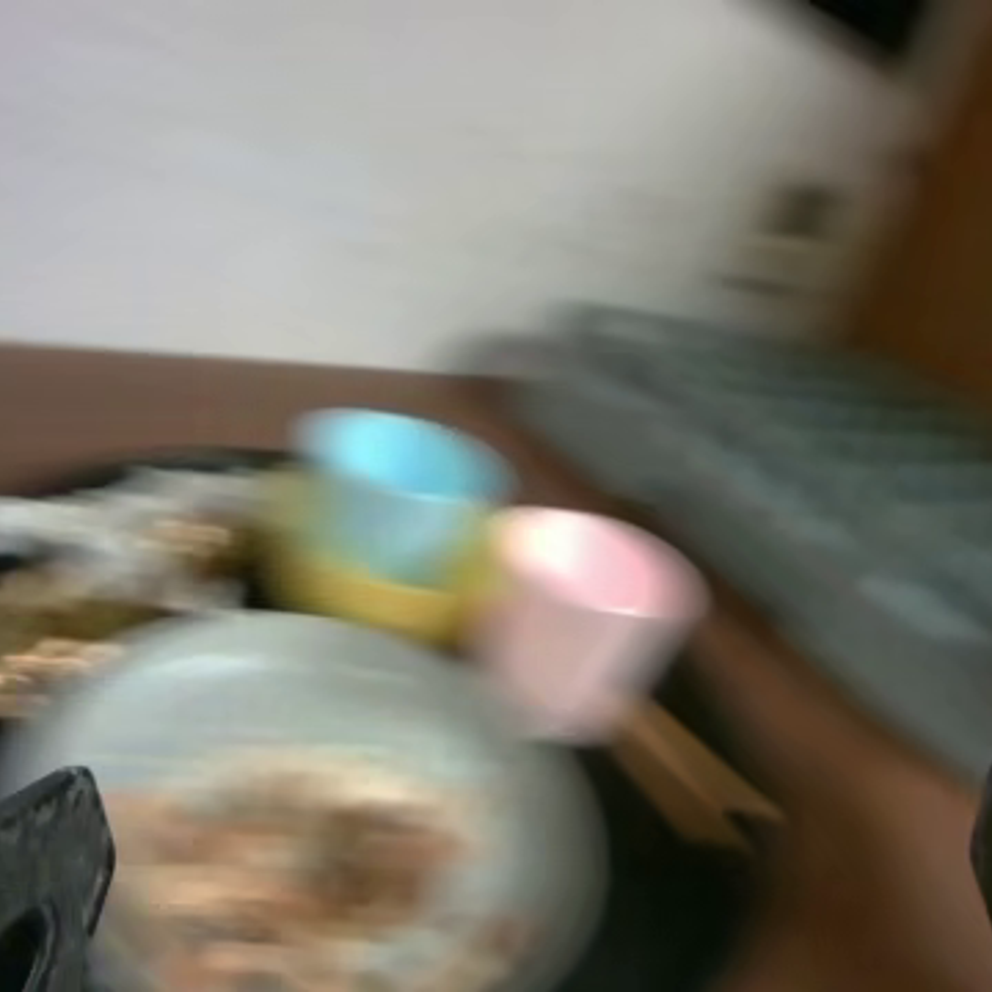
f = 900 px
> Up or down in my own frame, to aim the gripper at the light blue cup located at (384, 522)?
down
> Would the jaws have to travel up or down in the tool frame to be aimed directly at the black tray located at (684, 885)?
down
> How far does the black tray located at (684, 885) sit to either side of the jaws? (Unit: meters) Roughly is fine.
right 0.05 meters
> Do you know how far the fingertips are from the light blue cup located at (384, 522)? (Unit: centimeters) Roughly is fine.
30 centimeters
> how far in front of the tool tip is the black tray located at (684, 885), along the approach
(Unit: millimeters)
180 millimeters
